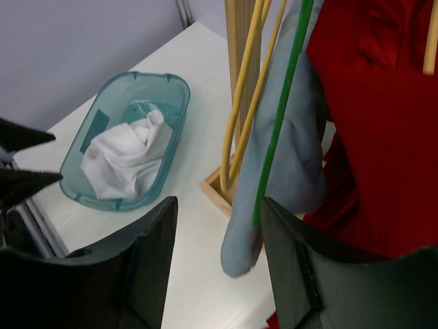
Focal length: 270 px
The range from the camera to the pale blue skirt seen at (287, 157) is 24.0cm.
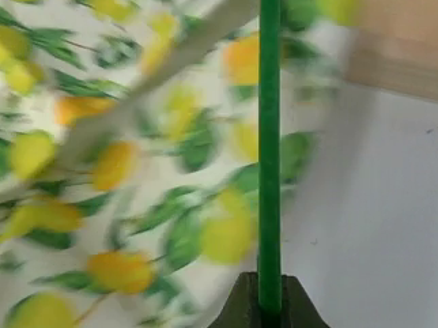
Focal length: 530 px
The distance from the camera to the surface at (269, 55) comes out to 13.5cm.
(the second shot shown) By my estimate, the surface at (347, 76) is 40.8cm from the camera.
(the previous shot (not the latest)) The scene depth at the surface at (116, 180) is 58.6cm.
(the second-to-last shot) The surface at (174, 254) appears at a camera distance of 57.4cm.
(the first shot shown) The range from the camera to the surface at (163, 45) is 86.2cm.
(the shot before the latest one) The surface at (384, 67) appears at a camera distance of 24.2cm.
